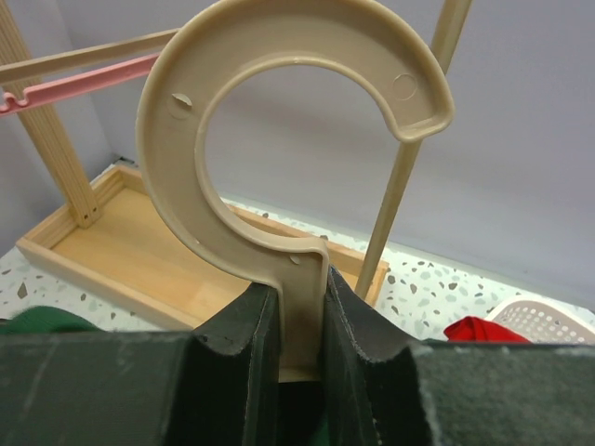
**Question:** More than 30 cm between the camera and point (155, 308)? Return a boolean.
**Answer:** true

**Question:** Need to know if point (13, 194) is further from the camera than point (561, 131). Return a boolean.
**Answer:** true

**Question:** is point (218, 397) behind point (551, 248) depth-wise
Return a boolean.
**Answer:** false

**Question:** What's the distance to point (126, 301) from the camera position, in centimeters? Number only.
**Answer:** 55.6

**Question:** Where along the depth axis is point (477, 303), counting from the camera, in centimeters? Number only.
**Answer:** 63.5

